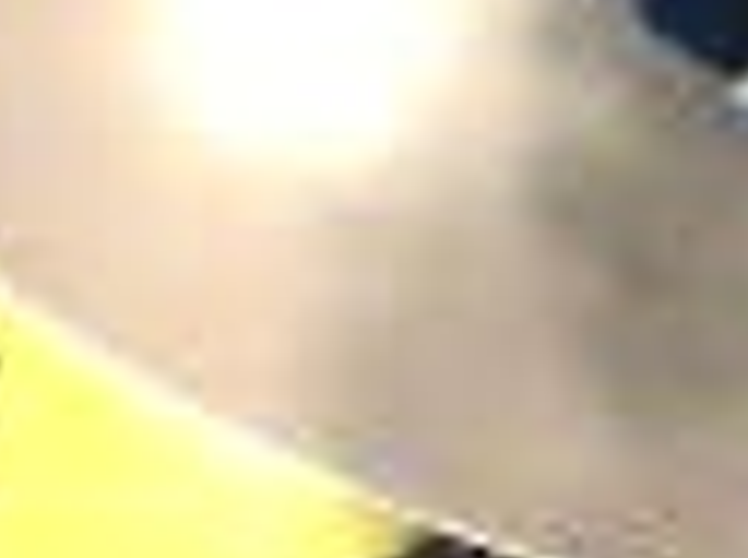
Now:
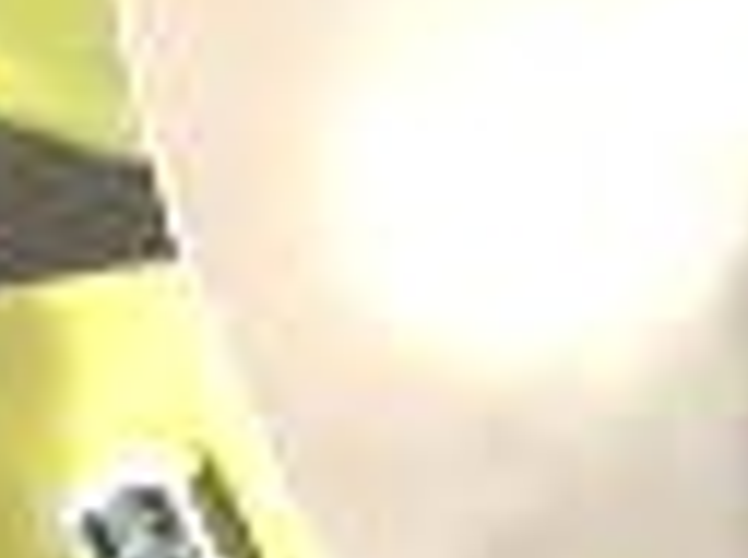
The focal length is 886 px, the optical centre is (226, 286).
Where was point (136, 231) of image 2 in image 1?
out of view
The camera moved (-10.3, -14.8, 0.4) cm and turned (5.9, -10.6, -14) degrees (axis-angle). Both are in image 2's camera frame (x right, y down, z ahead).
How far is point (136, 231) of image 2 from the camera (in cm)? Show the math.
Match in image 1: out of view, so can't triangulate
Depth by eye: about 137.8 cm
